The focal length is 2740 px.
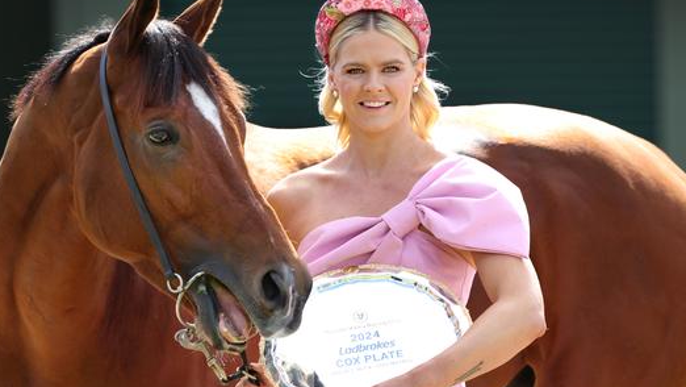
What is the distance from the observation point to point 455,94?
1507 cm

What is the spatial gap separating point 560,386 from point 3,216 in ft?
7.73

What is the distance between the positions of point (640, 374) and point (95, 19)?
265 inches

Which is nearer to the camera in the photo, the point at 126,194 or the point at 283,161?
the point at 126,194

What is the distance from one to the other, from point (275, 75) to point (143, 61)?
9.33 m

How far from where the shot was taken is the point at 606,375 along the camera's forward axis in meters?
8.25

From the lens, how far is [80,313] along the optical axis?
6.46 metres

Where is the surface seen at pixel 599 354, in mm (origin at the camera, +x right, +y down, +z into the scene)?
(769, 482, 8208)

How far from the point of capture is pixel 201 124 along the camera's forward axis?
567 centimetres

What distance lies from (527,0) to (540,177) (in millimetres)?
7058

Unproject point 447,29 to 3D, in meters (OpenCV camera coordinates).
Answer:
(0.58, -0.90, 15.14)

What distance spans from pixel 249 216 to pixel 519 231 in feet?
1.88

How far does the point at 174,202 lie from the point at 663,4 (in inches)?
371

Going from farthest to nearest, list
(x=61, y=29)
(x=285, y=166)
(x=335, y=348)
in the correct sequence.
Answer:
(x=61, y=29), (x=285, y=166), (x=335, y=348)

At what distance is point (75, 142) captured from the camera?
6.11 m

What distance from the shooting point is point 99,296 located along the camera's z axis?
6.50 metres

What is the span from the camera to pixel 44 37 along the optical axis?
18.2m

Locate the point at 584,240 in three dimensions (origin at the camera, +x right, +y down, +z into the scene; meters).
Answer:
(0.72, 0.14, 8.18)

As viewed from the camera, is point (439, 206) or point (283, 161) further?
point (283, 161)

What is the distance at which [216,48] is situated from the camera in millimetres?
15197

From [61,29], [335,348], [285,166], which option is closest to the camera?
[335,348]

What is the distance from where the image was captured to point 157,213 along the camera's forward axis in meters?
5.73

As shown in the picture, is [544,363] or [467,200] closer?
[467,200]
